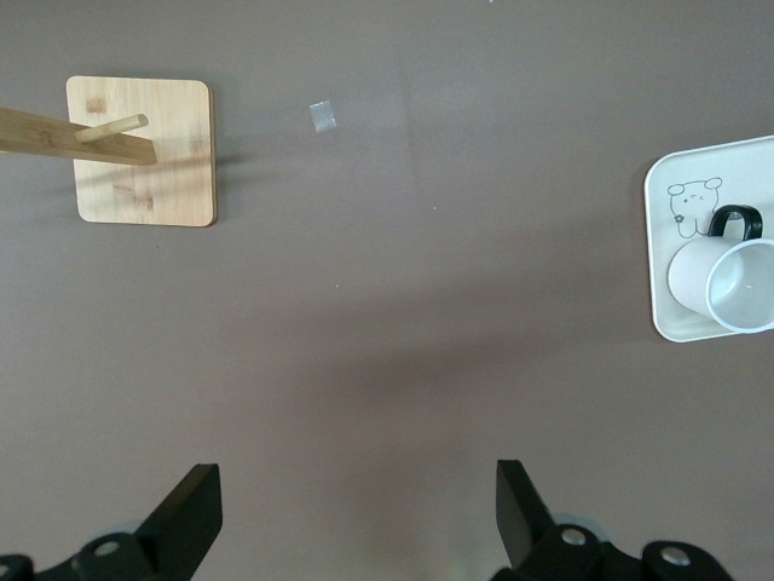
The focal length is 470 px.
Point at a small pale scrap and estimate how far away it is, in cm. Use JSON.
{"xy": [323, 118], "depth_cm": 52.3}
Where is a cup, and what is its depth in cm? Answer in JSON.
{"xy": [727, 285], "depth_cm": 53.7}
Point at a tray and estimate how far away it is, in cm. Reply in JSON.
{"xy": [689, 184], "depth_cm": 52.2}
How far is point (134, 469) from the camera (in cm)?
61.9
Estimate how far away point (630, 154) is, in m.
0.519
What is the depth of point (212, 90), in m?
0.521
